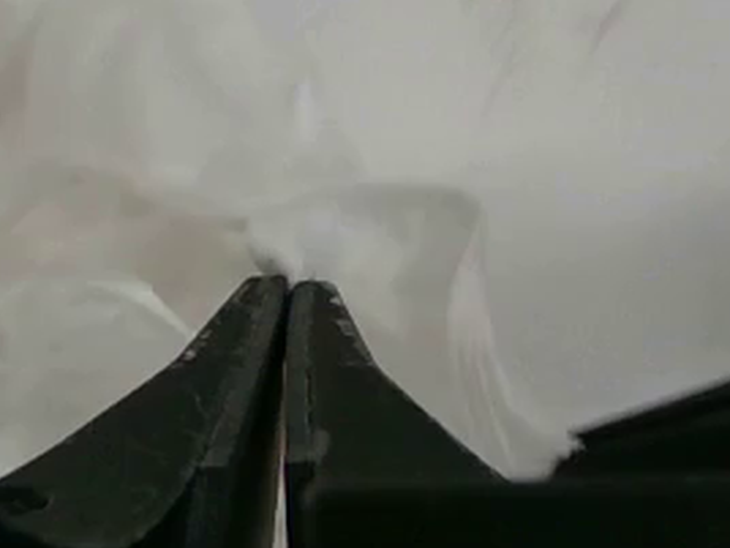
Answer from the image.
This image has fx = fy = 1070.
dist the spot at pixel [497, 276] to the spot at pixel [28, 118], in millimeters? 206 millimeters
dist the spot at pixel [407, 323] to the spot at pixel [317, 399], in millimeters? 318 millimeters
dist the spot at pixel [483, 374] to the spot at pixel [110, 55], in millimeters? 191 millimeters
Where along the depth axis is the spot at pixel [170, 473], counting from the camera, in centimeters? 8.3 centimeters
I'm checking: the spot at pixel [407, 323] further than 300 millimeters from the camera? Yes
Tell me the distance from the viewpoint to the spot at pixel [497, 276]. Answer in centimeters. 45.4 centimeters
